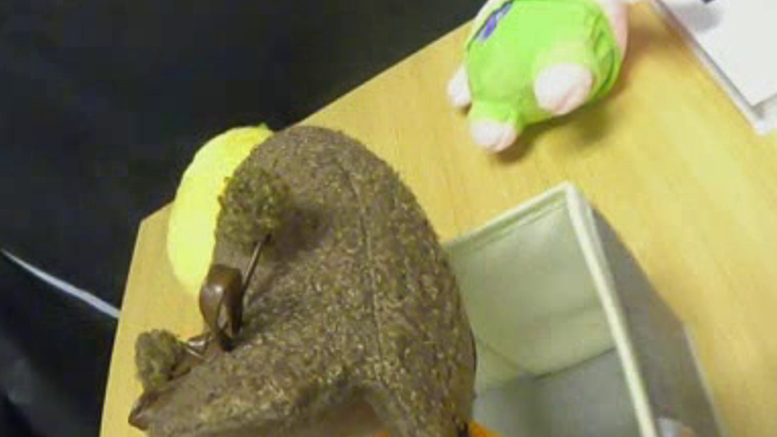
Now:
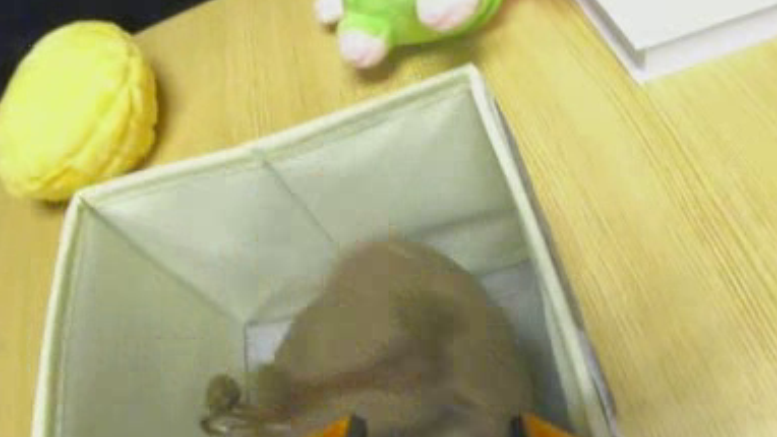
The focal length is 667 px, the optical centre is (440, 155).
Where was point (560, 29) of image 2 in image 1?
[682, 85]
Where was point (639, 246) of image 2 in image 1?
[771, 305]
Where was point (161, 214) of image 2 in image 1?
hidden
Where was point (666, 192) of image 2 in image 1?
out of view
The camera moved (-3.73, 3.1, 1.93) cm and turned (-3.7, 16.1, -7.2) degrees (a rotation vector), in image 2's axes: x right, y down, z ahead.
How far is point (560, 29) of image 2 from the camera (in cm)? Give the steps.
Match in image 1: (682, 85)
Lens distortion: too large to triangulate
Estimated depth ≈ 49.6 cm
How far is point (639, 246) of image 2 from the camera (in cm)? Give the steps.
Match in image 1: (771, 305)
Lens distortion: too large to triangulate
Estimated depth ≈ 35.5 cm
